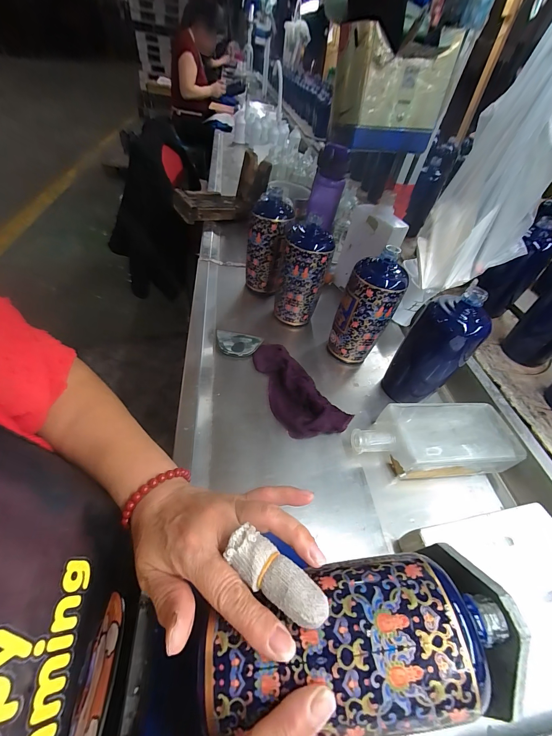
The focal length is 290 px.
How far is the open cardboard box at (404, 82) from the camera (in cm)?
48.0
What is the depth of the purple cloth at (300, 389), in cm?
45.6
